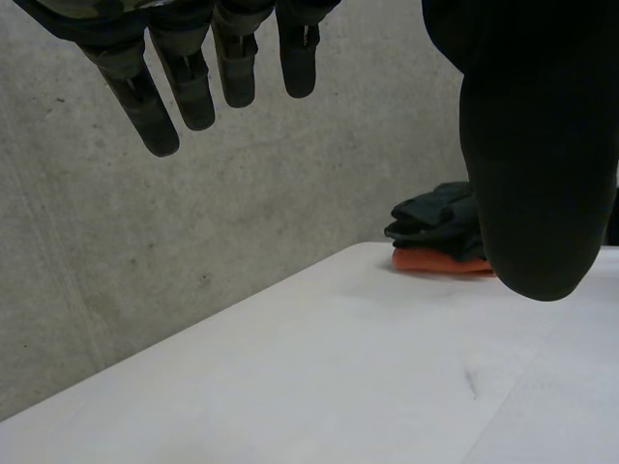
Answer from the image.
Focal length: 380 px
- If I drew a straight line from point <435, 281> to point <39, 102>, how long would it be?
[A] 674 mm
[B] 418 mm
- [A] 674 mm
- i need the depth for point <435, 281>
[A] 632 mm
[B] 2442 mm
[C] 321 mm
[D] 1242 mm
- [A] 632 mm
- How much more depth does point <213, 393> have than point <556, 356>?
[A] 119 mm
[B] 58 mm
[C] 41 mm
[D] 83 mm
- [D] 83 mm
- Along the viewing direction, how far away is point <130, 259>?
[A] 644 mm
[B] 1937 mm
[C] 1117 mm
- [A] 644 mm
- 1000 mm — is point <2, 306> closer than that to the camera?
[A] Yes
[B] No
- [A] Yes
